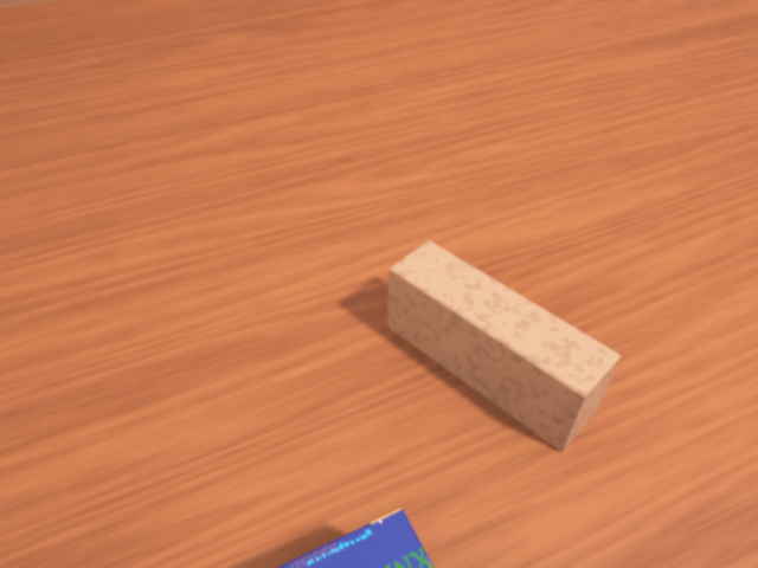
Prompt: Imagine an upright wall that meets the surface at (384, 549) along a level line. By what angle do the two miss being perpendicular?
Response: 0 deg.

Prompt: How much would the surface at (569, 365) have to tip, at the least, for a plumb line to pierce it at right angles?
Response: 0 deg.

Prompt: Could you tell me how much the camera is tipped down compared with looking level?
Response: 45 deg.

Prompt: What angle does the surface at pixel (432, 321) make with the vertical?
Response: 0 deg.

